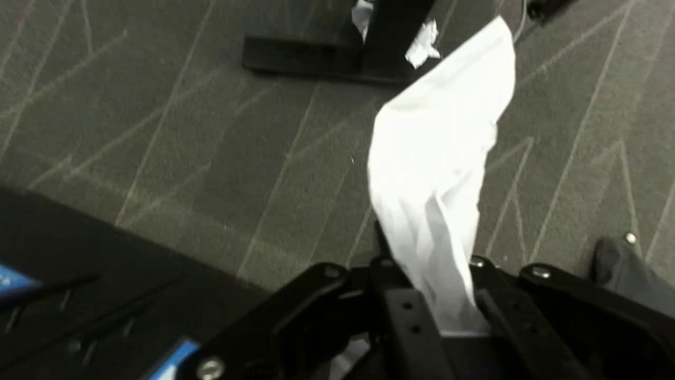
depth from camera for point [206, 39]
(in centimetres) 95.0 centimetres.
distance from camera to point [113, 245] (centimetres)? 71.2 centimetres.
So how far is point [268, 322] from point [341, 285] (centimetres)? 2.8 centimetres.
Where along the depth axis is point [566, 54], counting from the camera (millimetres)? 982 millimetres.
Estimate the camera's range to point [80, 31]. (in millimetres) 938 millimetres.
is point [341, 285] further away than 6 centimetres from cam Yes.
